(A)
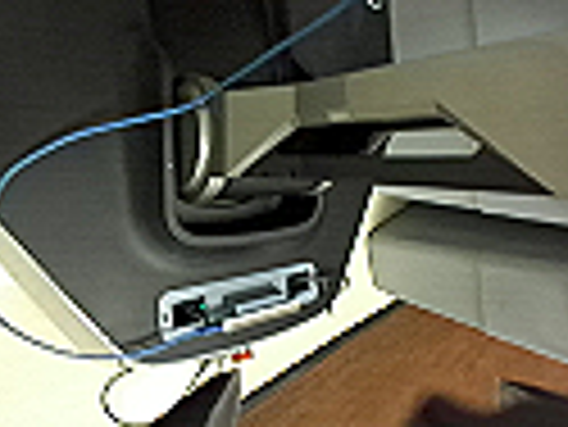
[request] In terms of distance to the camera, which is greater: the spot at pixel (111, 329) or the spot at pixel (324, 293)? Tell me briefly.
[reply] It's the spot at pixel (324, 293).
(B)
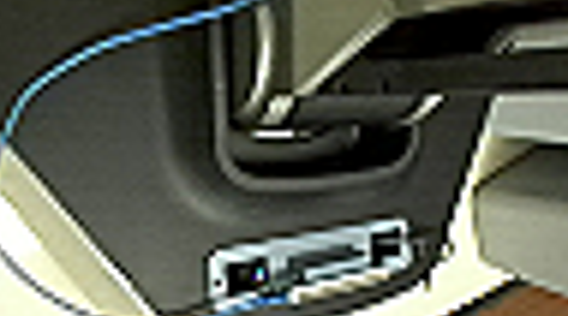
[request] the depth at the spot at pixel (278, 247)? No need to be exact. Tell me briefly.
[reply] That's 48 centimetres.
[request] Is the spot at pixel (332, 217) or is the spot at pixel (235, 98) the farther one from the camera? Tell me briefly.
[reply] The spot at pixel (332, 217) is further.
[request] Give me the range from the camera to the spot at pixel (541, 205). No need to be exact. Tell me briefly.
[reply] Approximately 102 centimetres.
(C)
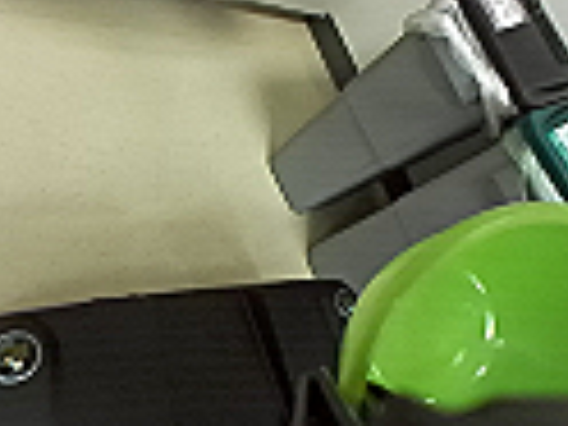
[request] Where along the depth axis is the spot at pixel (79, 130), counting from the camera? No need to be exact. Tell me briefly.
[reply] Close to 93 centimetres.
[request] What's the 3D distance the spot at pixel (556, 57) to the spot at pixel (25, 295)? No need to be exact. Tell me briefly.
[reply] It comes to 117 centimetres.
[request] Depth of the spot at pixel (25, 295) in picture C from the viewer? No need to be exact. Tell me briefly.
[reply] Roughly 74 centimetres.
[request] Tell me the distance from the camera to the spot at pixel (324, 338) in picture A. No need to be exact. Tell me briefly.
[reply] The depth is 115 centimetres.
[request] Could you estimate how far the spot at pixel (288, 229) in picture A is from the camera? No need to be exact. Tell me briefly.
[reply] Around 52 centimetres.
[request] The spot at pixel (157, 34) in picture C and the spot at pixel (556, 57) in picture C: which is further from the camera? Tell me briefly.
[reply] The spot at pixel (157, 34) in picture C, by depth.
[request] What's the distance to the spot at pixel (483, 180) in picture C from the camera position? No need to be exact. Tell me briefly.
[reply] 83 centimetres or so.
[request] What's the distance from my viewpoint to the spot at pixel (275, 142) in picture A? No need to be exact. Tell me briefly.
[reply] I'd estimate 36 centimetres.
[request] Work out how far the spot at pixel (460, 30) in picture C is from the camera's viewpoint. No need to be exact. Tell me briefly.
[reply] The depth is 80 centimetres.
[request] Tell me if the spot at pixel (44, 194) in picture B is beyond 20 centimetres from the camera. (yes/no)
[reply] yes
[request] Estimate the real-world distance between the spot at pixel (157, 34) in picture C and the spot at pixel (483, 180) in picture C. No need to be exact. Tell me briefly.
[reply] Roughly 94 centimetres in a straight line.
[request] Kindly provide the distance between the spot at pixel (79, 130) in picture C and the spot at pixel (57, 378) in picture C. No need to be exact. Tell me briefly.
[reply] Straight line: 62 centimetres.
